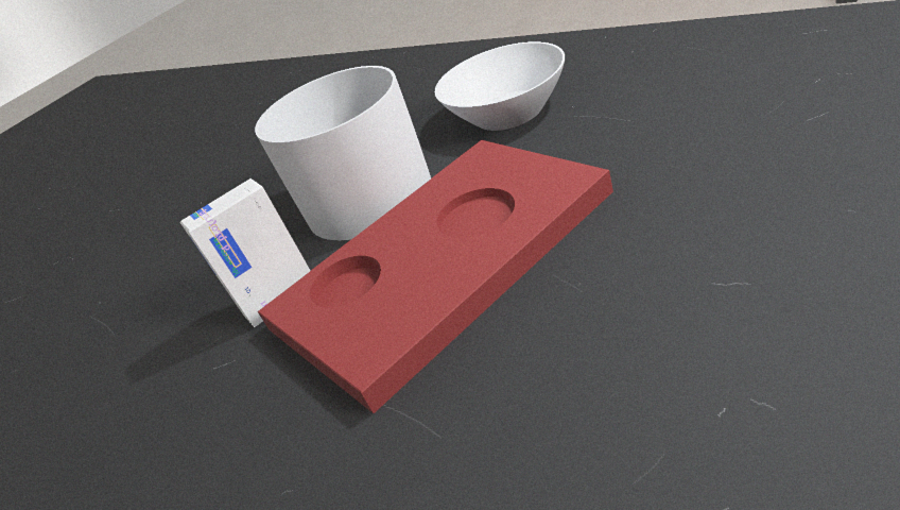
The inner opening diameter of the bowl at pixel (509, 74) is 9 centimetres.
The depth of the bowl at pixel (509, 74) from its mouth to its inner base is 3 centimetres.
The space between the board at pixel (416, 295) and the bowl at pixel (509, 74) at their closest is 2 centimetres.
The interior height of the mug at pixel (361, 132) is 6 centimetres.
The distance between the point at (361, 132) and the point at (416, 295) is 10 centimetres.
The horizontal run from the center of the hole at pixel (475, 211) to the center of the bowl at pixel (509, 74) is 13 centimetres.
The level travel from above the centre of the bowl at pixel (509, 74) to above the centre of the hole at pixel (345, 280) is 19 centimetres.
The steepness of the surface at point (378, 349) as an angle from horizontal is 0°.
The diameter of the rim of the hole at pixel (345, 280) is 4 centimetres.
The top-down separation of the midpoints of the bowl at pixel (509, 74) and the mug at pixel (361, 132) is 12 centimetres.
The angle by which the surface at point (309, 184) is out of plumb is 1°.
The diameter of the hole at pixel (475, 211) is 4 centimetres.
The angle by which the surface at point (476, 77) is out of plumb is 34°.
